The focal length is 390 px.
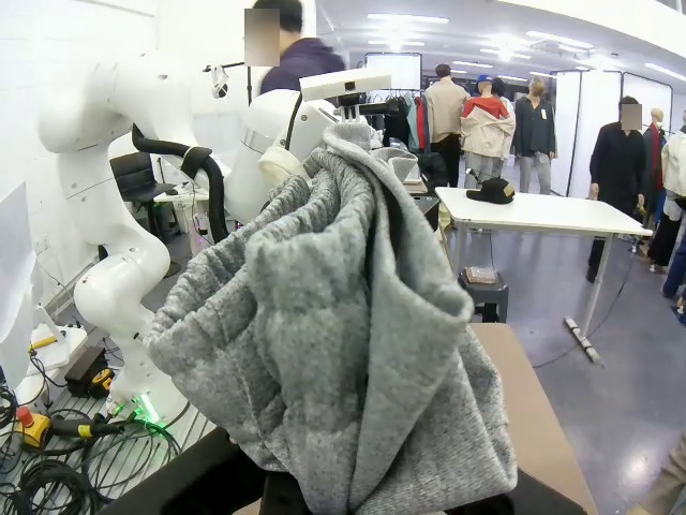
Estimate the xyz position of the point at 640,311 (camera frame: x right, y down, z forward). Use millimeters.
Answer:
(2355, 317, 2433)

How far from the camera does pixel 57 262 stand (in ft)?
8.318

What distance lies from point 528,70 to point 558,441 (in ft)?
22.417

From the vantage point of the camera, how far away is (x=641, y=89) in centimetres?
351.3

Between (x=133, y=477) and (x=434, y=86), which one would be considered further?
(x=434, y=86)

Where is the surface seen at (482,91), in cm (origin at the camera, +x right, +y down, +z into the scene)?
(142.2, -183.1, 349.9)

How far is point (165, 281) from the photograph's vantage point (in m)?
3.039

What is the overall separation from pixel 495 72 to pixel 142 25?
5.428 m

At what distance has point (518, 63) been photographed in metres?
5.445

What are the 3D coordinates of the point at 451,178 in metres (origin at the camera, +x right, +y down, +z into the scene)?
(1.163, -0.996, 3.988)

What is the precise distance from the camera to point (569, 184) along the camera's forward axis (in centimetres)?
528.9

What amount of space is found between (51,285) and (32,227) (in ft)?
1.656

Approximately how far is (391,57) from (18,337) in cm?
607.7

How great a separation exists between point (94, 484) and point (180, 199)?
1917 millimetres

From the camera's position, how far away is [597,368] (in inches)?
75.64

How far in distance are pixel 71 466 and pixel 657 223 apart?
473.4 centimetres

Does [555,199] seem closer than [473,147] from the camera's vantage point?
Yes

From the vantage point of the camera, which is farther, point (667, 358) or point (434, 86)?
point (434, 86)

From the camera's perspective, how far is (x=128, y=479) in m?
0.620

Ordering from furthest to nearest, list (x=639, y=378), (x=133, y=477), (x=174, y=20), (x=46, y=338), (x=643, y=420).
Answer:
1. (x=174, y=20)
2. (x=639, y=378)
3. (x=643, y=420)
4. (x=46, y=338)
5. (x=133, y=477)

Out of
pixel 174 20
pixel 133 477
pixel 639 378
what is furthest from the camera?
pixel 174 20

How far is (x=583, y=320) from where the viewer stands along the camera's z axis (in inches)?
87.20

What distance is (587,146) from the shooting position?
4750mm
